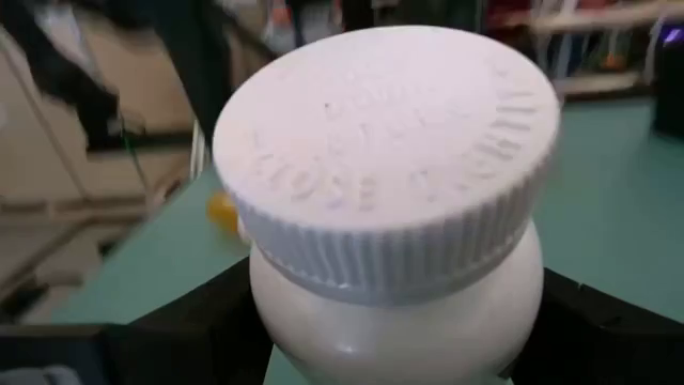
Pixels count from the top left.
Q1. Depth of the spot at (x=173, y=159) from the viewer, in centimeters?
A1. Its depth is about 239.1 centimeters.

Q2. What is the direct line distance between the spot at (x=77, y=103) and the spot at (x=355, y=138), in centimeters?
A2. Roughly 70.0 centimeters.

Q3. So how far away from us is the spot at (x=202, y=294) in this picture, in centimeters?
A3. Around 6.9 centimeters.

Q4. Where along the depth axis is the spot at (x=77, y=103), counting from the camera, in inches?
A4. Depth: 22.6 inches.

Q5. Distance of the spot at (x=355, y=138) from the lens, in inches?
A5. 2.2 inches or so.

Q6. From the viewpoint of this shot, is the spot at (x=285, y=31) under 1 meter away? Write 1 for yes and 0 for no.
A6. 0

